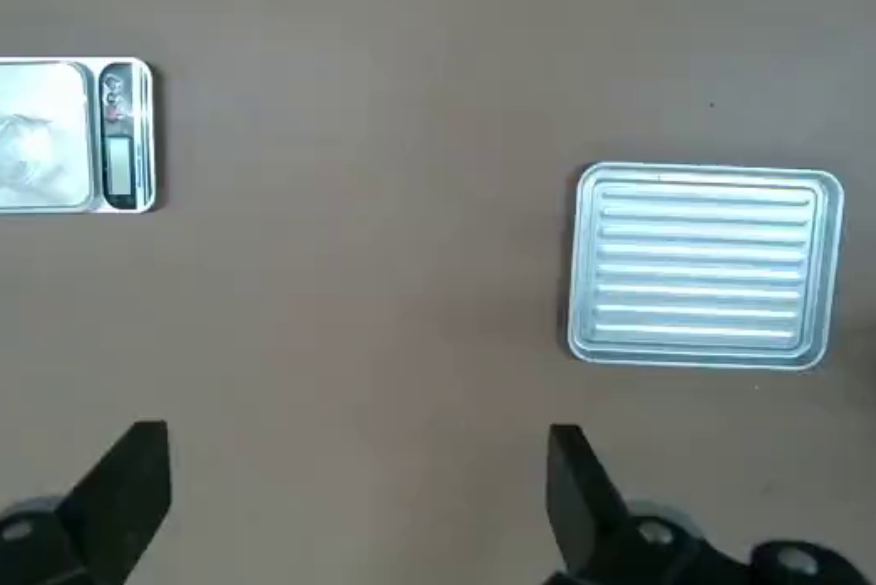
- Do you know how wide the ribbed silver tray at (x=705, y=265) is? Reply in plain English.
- 258 mm
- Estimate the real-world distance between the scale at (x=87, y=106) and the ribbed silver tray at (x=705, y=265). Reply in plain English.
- 620 mm
